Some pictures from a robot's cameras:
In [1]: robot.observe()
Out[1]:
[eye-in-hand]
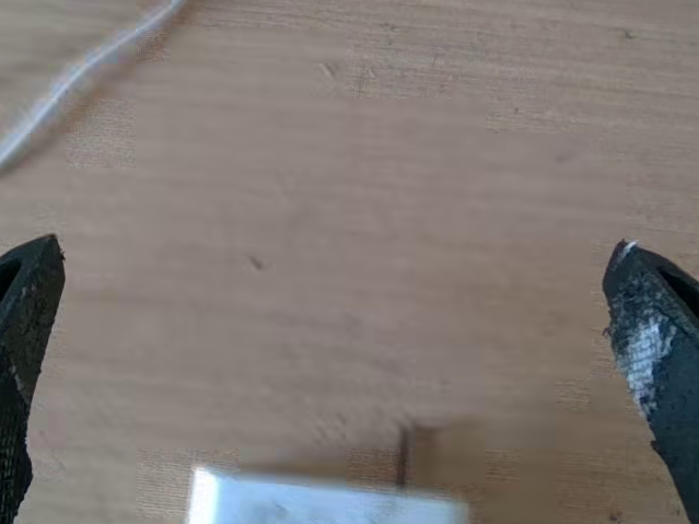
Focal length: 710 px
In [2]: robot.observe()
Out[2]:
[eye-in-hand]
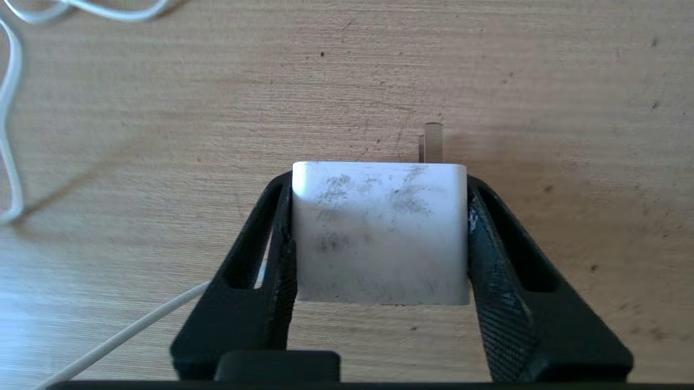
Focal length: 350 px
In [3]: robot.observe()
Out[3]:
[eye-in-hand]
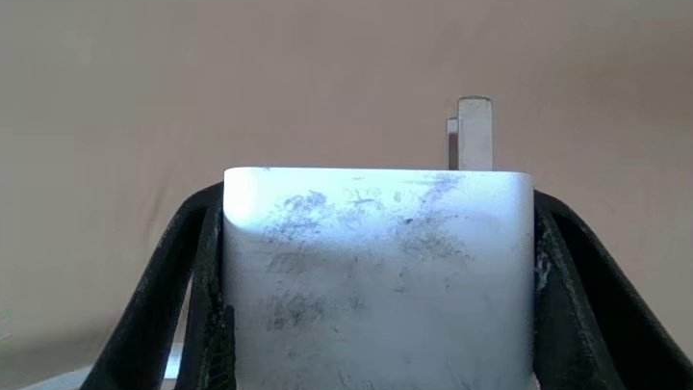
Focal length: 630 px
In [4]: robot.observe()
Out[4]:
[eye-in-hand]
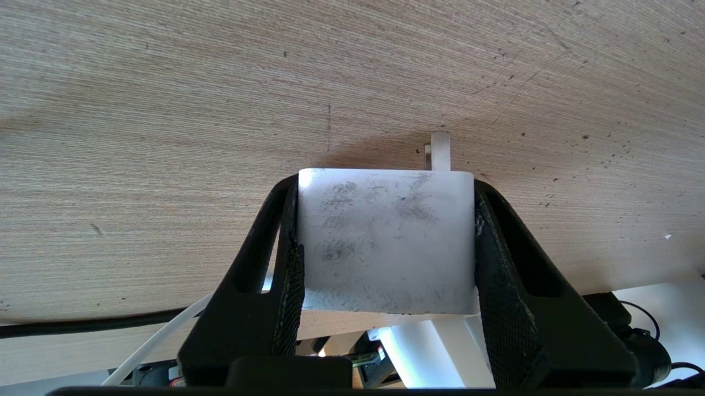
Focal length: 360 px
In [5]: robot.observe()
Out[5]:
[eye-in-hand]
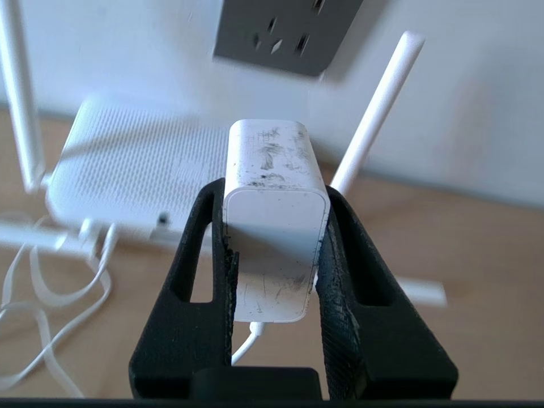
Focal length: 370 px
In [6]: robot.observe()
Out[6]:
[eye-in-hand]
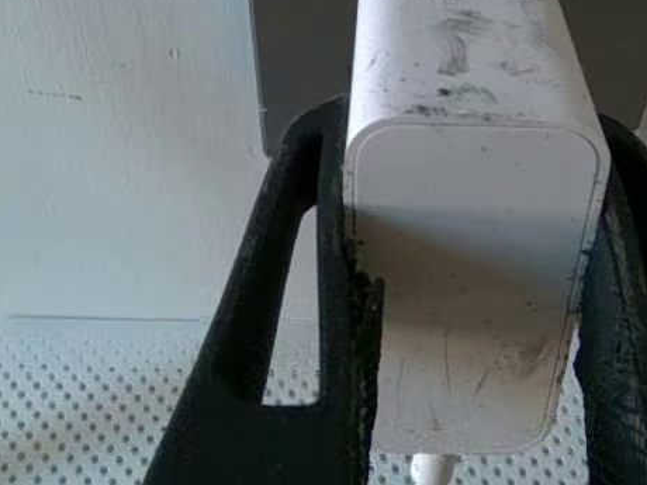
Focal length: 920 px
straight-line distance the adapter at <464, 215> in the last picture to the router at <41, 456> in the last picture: 18 cm.
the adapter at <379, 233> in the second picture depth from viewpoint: 11 cm.
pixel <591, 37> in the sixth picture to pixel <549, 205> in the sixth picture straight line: 11 cm.
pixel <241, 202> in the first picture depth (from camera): 20 cm.
